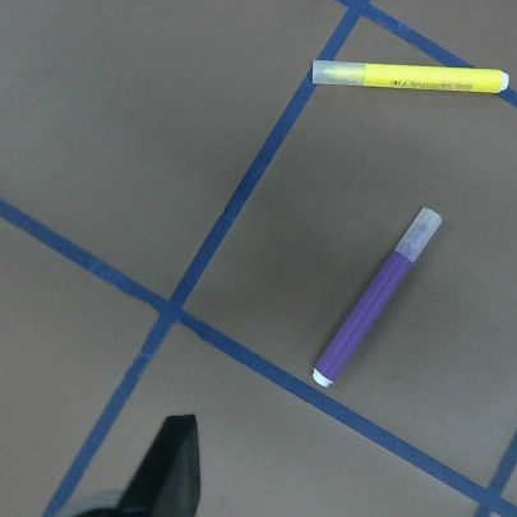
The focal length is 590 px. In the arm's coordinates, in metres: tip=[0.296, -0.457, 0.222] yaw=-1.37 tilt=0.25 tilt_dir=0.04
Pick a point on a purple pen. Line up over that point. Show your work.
Purple pen: at (350, 335)
Going straight down, the gripper lands at: (339, 349)
Gap right in the image ≈ 0.007 m
Gap up in the image ≈ 0.009 m
Image right, in the arm's axes = (cos(yaw), sin(yaw)) = (cos(-1.37), sin(-1.37)) = (0.199, -0.980)
Image up, in the arm's axes = (-sin(yaw), cos(yaw)) = (0.980, 0.199)
Move = gap right × image right + gap up × image up = 0.007 × (0.199, -0.980) + 0.009 × (0.980, 0.199) = (0.010, -0.005) m
New position = tip + move = (0.296, -0.457) + (0.010, -0.005) = (0.306, -0.462) m
Distance to move = √(0.010² + (-0.005)²) = 0.011 m
Lined up before the move (within 0.02 m)? 0.011 < 0.02, so yes
